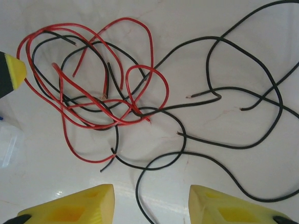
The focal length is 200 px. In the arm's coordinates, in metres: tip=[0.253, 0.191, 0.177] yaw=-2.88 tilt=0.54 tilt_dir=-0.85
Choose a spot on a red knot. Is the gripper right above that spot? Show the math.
Red knot: at (104, 109)
Where the gripper would land: (184, 151)
Offset right in the image ≈ -0.098 m
Offset up in the image ≈ 0.052 m
Image right, in the arm's axes = (cos(yaw), sin(yaw)) = (cos(-2.88), sin(-2.88)) = (-0.966, -0.259)
Image up, in the arm's axes = (-sin(yaw), cos(yaw)) = (0.259, -0.966)
Move = offset right × image right + offset up × image up = -0.098 × (-0.966, -0.259) + 0.052 × (0.259, -0.966) = (0.108, -0.025) m
Target = tip + move = (0.253, 0.191) + (0.108, -0.025) = (0.361, 0.166) m
Distance to move = √(0.108² + (-0.025)²) = 0.111 m
Lined up (within 0.02 m)? 0.111 ≥ 0.02, so no
